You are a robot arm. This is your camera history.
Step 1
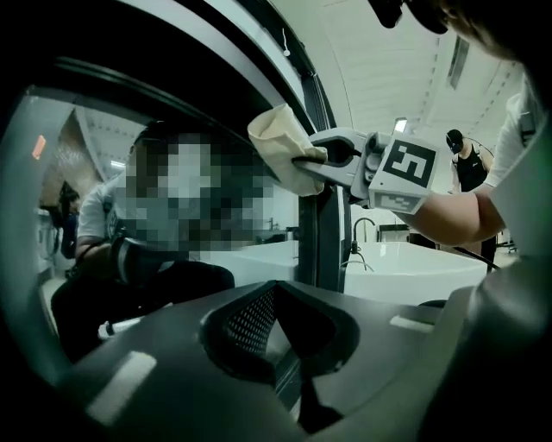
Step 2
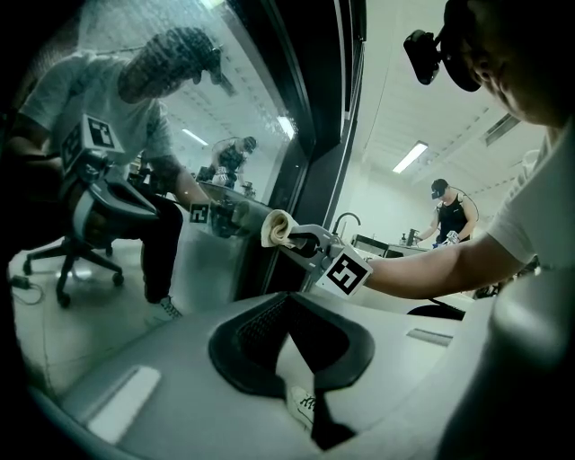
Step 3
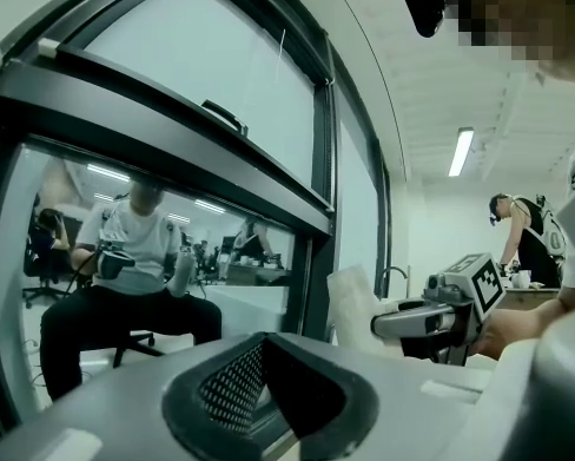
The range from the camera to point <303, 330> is 67 centimeters.
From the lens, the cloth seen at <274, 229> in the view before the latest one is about 27 centimeters away.
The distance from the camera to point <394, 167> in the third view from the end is 11 centimeters.
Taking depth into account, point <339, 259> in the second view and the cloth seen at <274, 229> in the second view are 14 centimeters apart.
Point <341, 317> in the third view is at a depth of 21 centimeters.
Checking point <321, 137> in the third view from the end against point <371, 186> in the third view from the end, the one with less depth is point <371, 186> in the third view from the end.
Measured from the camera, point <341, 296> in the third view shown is 22 centimeters away.
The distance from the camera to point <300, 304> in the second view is 9 centimeters.
